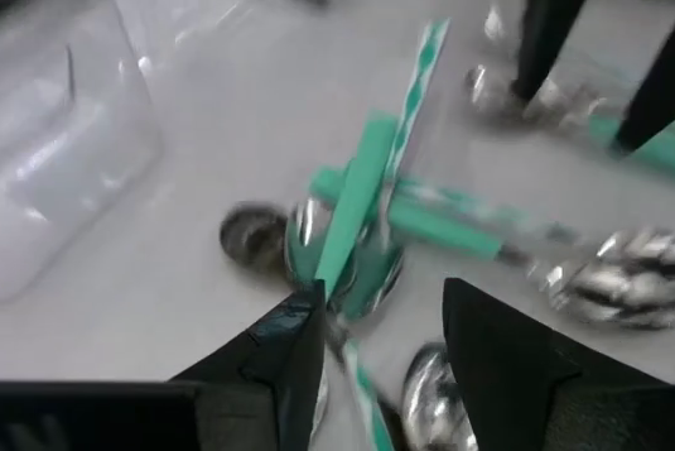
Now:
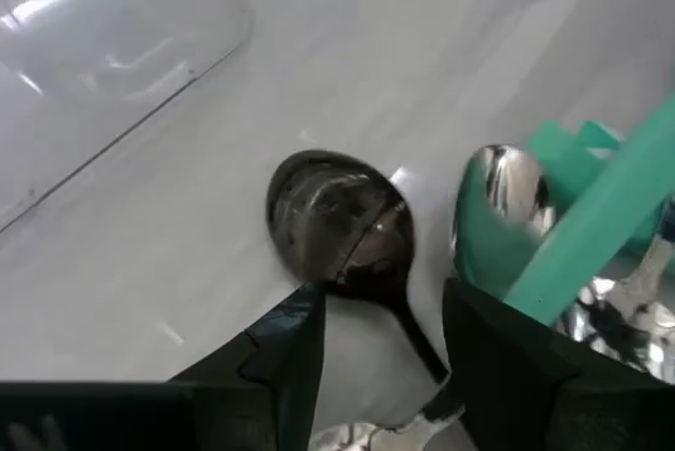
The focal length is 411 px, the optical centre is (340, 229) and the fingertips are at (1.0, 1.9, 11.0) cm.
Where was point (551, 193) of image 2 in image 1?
[327, 204]
